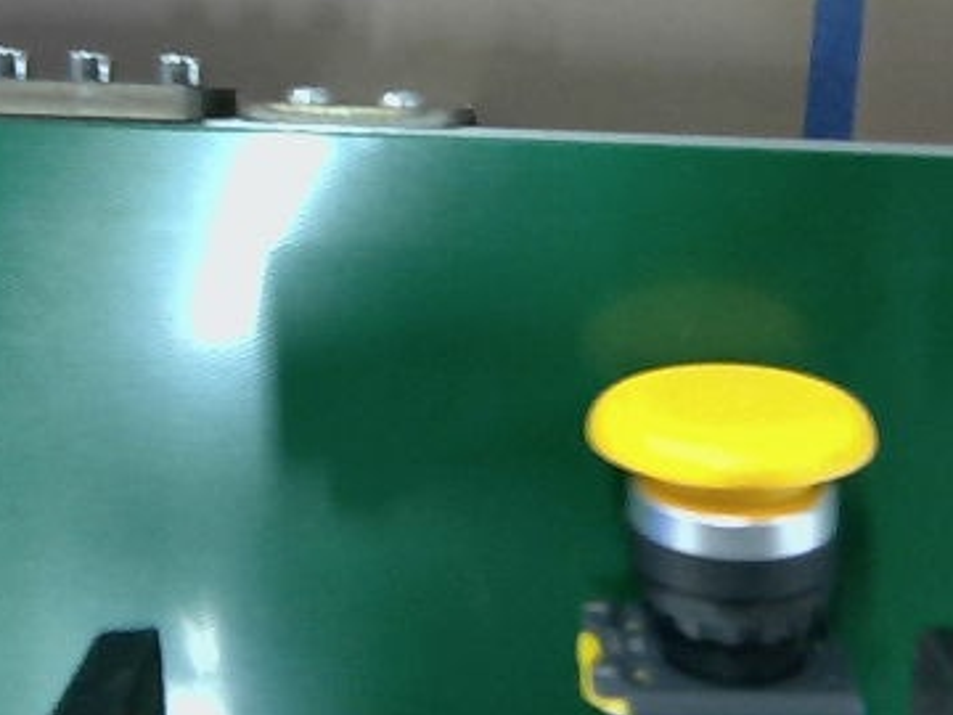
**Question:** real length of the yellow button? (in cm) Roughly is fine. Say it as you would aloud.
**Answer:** Four centimetres.

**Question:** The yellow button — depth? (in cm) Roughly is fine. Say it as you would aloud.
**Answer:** Eighteen centimetres.

